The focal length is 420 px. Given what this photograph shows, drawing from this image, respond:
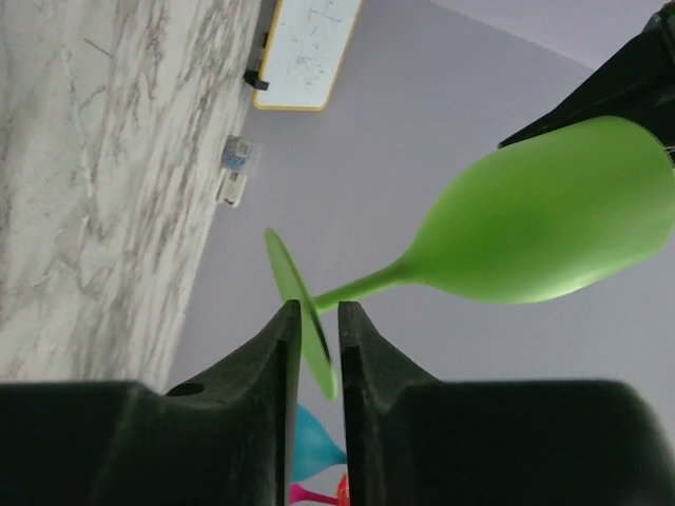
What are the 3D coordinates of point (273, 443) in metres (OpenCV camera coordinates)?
(-0.012, 0.033, 0.073)

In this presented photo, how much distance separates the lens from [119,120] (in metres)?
0.249

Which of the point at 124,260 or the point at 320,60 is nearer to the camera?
the point at 124,260

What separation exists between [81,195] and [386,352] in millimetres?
212

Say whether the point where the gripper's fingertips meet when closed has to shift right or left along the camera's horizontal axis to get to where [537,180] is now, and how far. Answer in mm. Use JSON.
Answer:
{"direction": "right", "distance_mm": 88}

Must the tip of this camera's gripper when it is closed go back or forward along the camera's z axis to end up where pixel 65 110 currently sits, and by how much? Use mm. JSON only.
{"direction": "forward", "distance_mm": 40}

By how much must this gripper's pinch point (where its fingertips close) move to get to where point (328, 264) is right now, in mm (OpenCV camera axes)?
(-15, 0, 698)

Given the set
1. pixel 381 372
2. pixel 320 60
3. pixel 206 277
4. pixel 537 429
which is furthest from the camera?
pixel 206 277

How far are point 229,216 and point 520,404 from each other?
81.1 centimetres

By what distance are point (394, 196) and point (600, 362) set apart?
62.5cm

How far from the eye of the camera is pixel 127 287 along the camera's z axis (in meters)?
0.364

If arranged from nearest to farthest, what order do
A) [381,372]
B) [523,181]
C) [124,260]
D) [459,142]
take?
[381,372] < [523,181] < [124,260] < [459,142]

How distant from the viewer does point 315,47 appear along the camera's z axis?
69.5 centimetres

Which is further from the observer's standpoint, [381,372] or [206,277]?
[206,277]

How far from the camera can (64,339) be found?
0.265 meters

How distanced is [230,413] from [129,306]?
0.394 m

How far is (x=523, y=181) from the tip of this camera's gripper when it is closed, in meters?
0.098

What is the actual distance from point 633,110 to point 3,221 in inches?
11.07

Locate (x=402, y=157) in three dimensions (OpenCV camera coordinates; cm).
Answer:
(12.9, -19.9, 84.9)

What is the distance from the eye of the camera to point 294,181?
82.1 centimetres

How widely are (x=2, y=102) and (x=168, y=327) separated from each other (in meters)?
0.536

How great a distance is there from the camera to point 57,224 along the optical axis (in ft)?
0.696

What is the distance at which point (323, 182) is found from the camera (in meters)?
0.830

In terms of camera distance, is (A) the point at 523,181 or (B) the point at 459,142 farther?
(B) the point at 459,142

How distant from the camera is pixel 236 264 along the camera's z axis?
0.818 metres

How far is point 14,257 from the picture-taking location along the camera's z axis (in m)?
0.184

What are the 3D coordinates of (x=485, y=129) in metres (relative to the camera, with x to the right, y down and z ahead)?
(0.307, -0.265, 0.869)
